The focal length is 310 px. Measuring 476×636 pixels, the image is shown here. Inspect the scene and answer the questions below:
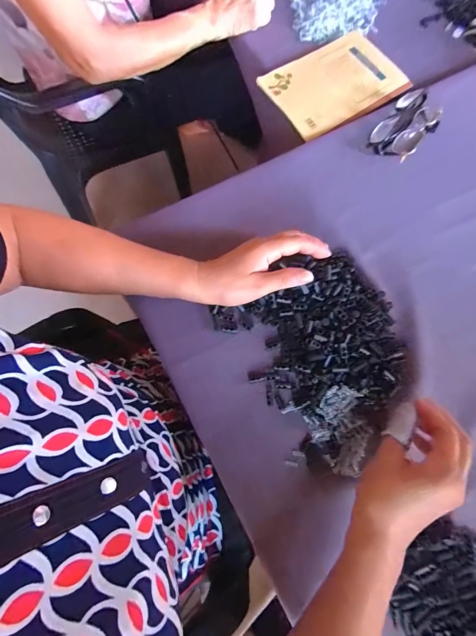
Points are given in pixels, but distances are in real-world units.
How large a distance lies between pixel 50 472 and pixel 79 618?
8.0 cm

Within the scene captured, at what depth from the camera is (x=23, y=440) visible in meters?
0.193

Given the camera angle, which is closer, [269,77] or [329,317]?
[329,317]

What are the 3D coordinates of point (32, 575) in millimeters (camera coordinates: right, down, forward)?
(-113, 141, 171)

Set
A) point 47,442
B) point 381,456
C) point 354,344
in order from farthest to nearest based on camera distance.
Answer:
1. point 354,344
2. point 381,456
3. point 47,442

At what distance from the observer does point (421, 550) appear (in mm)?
323

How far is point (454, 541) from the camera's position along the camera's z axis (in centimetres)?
33.3

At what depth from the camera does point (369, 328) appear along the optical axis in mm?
368

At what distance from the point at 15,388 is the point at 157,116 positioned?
2.318 ft

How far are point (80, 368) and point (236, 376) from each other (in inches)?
6.97

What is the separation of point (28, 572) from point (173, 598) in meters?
0.108

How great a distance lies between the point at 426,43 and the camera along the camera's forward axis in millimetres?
569

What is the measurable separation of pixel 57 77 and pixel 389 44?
0.628 m

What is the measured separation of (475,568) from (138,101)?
904 mm

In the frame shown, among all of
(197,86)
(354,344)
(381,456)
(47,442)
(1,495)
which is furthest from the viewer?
(197,86)

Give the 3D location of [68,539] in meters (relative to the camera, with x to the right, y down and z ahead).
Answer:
(-0.104, 0.136, 0.191)

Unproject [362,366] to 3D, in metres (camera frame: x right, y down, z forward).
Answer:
(0.143, 0.056, 0.359)

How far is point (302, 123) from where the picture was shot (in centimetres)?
48.9

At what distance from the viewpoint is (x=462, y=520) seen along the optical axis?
34.4 centimetres

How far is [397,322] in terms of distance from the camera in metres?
0.385

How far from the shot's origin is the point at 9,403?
198 millimetres

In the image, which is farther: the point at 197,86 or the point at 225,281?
the point at 197,86

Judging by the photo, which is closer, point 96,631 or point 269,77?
point 96,631
